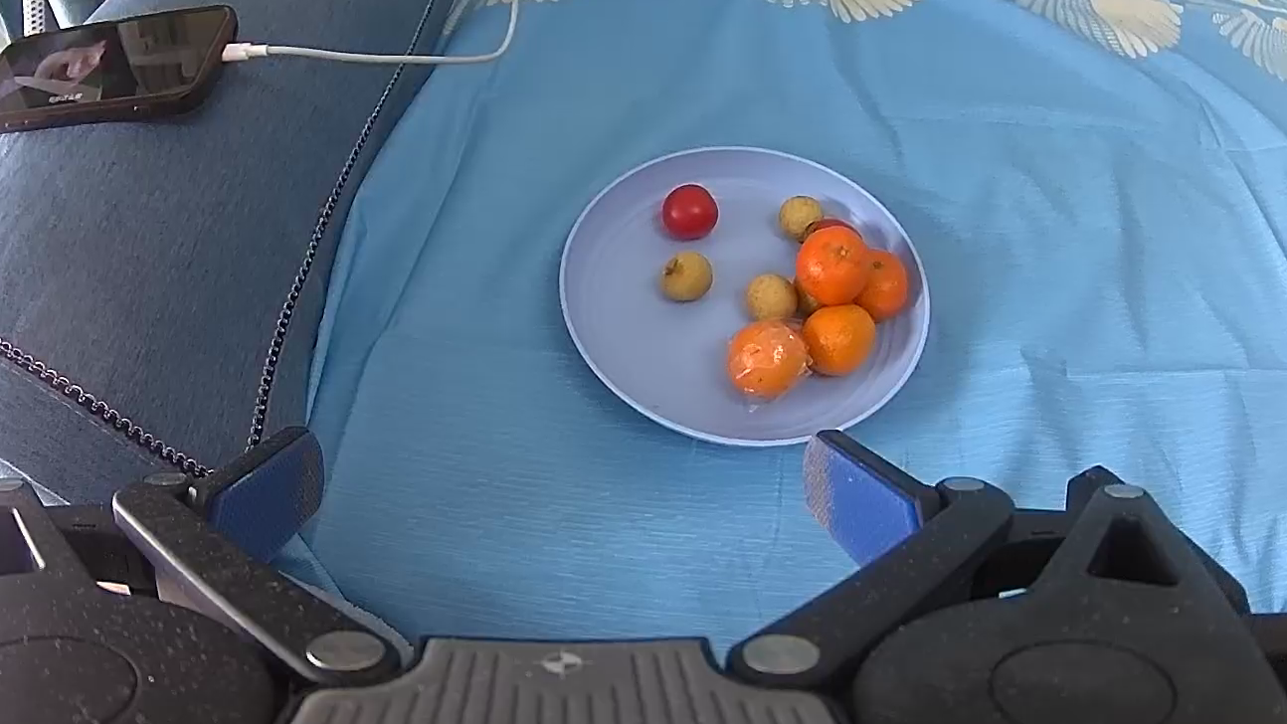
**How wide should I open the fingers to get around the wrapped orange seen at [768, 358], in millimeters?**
39mm

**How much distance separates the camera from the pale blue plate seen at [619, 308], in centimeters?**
39cm

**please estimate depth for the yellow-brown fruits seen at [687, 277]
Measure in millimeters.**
380mm

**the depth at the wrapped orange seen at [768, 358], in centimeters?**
33cm

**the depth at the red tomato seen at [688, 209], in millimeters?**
410mm

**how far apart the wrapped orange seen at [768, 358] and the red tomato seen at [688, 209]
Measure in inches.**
4in

